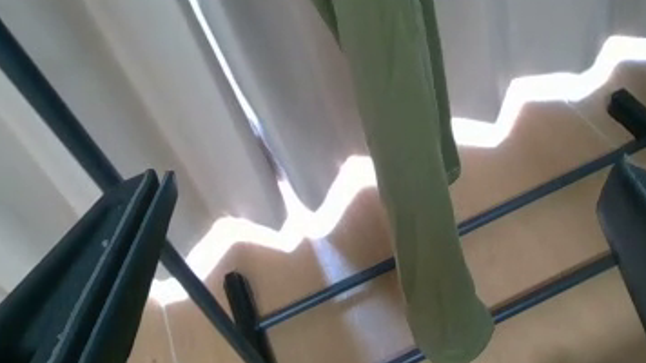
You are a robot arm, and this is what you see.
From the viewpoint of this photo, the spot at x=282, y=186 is 94.9 cm away.
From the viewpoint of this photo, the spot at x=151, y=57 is 68.8 cm away.
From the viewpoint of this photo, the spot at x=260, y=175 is 87.1 cm away.
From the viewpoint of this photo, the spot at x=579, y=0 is 84.7 cm away.
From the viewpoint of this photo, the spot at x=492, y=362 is 78.3 cm away.
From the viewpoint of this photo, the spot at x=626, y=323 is 76.8 cm away.
